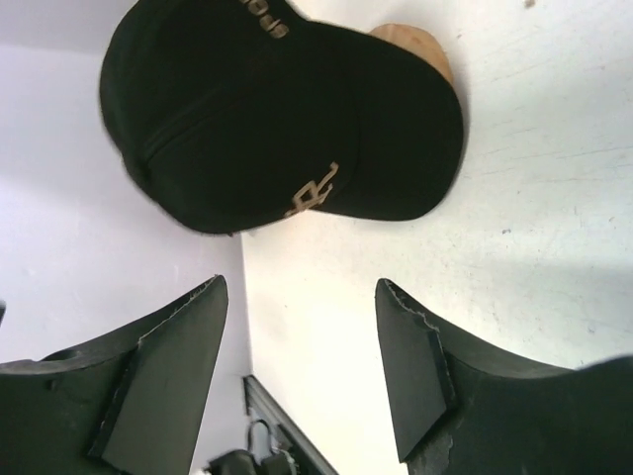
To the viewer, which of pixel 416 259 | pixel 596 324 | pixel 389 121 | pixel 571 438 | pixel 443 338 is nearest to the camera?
pixel 571 438

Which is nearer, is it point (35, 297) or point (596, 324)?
point (596, 324)

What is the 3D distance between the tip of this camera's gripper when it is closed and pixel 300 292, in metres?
0.46

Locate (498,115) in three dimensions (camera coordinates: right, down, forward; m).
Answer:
(0.122, -0.086, 0.258)

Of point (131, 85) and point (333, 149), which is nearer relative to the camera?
point (131, 85)

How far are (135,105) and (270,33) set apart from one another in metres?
0.09

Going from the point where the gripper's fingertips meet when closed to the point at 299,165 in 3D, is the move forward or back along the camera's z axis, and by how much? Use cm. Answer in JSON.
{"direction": "forward", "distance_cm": 10.0}

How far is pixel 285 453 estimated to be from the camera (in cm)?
67.2

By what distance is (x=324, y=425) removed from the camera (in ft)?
1.84

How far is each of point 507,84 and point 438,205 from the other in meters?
0.10

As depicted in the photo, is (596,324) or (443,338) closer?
(443,338)

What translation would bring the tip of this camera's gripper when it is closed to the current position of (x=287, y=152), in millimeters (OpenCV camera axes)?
(-12, -73, 93)

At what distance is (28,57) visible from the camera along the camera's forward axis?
28.54 inches

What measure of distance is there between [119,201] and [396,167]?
0.71 m

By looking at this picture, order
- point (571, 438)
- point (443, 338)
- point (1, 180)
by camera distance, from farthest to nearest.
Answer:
point (1, 180), point (443, 338), point (571, 438)

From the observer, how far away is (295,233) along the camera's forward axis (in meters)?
0.59

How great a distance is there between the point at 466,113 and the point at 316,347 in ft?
1.27

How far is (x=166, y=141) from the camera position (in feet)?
0.73

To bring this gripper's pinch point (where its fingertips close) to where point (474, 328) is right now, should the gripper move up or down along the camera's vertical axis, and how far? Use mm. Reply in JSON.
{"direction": "down", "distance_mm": 48}

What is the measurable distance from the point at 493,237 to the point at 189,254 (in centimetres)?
73.7

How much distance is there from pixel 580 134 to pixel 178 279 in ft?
2.68

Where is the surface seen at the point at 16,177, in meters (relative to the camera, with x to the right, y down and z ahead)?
(-0.572, -0.125, 0.729)

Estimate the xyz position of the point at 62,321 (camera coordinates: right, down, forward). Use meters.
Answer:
(-0.515, 0.157, 0.778)

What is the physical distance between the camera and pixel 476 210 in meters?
0.28

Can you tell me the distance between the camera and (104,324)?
81.2 cm

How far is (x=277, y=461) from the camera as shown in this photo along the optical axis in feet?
2.13

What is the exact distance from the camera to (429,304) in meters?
0.34
